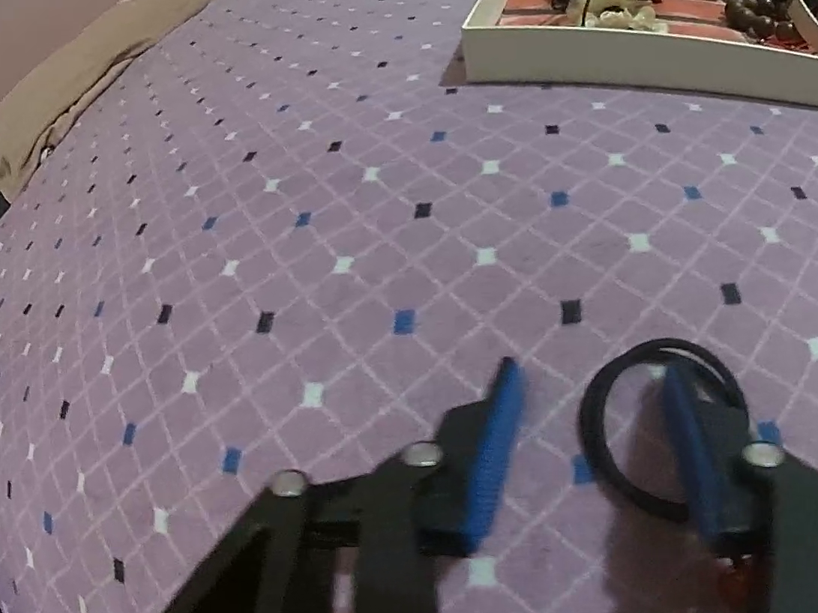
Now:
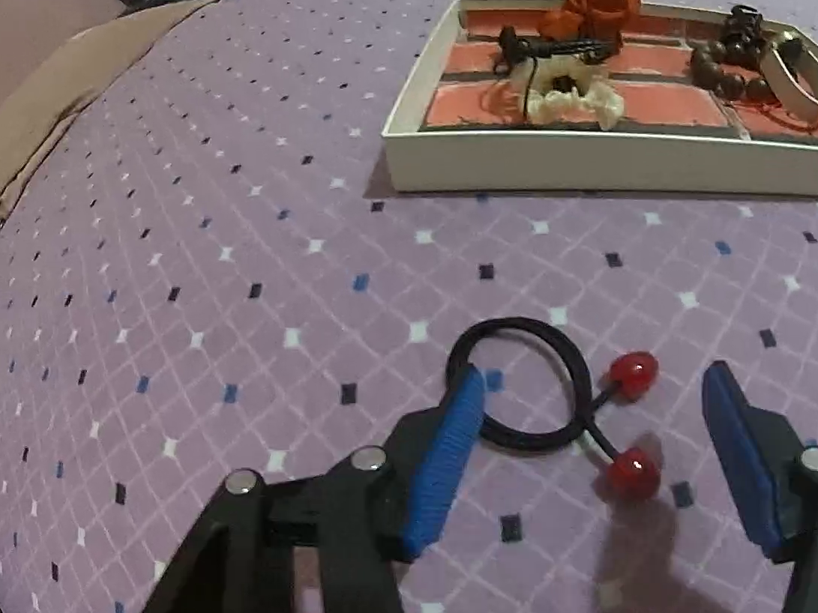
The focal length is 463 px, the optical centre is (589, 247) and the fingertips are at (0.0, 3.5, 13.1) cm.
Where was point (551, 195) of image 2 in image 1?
[607, 87]
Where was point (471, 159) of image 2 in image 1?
[539, 51]
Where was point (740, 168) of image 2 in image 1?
[772, 74]
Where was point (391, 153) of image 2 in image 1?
[467, 44]
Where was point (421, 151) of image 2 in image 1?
[496, 40]
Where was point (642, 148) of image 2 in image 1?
[687, 47]
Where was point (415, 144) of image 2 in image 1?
[490, 34]
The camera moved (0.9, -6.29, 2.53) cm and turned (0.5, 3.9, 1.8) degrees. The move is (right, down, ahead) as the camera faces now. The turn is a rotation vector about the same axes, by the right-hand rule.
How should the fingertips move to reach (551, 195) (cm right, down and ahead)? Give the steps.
Same point in image 1: (607, 87)
Lens distortion: too large to triangulate
Estimated depth ~ 22.6 cm
Right of the camera = (x - centre x) * depth / focal length = (551 - 589) * 22.6 / 463 = -1.9 cm
Down from the camera = (y - centre y) * depth / focal length = (195 - 247) * 22.6 / 463 = -2.5 cm
From the fingertips = (right, down, depth) - fingertips = (-1.9, -2.5, 22.6) - (0.0, 3.5, 13.1) = (-1.9, -6.0, 9.5) cm
Between the fingers? no
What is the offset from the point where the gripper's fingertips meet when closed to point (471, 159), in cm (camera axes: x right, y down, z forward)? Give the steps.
Same point in image 1: (539, 51)
Lens distortion: too large to triangulate
Estimated depth ~ 21.1 cm
Right of the camera ~ -5.6 cm
Down from the camera ~ -4.1 cm
From the fingertips = (right, down, depth) - fingertips = (-5.6, -4.1, 21.1) - (0.0, 3.5, 13.1) = (-5.6, -7.6, 8.0) cm
Between the fingers? no
